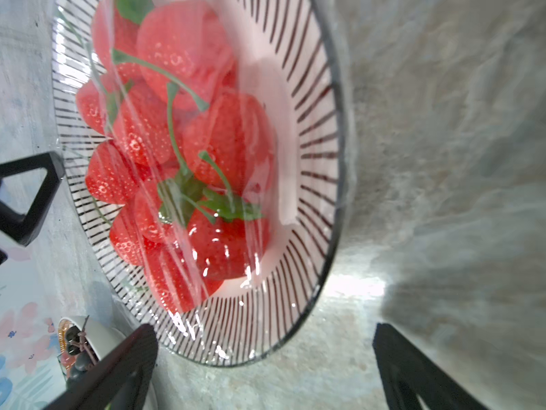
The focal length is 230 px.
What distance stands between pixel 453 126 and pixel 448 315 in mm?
71

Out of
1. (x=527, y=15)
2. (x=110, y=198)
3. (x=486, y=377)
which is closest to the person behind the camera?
(x=527, y=15)

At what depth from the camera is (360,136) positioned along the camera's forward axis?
0.100 metres

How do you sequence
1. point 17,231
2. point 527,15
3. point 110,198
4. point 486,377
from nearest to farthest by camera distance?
point 527,15 → point 486,377 → point 110,198 → point 17,231

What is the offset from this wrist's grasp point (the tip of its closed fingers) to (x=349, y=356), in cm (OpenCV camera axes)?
(4.2, 2.6, 2.9)

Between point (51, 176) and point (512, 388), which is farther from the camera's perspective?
point (51, 176)

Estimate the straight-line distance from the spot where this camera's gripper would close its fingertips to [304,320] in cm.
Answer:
2.1

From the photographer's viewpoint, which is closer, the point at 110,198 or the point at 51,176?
the point at 110,198

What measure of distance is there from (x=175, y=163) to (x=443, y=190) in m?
0.114

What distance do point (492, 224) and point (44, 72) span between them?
0.398 metres

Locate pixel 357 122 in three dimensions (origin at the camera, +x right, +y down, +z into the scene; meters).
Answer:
(0.036, -0.033, 0.100)

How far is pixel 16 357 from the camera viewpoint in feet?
1.674

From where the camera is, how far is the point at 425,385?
0.066m

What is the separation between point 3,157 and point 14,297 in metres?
0.313

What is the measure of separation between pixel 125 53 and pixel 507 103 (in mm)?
152

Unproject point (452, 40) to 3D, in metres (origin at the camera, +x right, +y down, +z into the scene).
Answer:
(0.062, -0.053, 0.080)

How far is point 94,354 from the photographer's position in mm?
236

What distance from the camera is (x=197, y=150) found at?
99mm

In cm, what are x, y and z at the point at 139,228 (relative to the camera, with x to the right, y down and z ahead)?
(-7.5, 1.2, 12.7)

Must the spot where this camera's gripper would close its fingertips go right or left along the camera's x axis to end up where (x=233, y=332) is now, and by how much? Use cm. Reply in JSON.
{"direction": "left", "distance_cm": 2.4}

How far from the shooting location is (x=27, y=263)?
529 mm

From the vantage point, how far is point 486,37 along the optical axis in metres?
0.075

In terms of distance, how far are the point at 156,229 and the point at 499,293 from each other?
15.2cm

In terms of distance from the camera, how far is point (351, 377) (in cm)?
12.6

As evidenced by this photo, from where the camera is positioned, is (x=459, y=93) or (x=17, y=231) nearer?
(x=459, y=93)

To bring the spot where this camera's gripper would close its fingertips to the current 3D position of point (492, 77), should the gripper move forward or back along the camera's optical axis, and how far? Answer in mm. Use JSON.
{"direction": "back", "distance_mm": 19}

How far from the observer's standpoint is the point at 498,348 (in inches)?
3.51
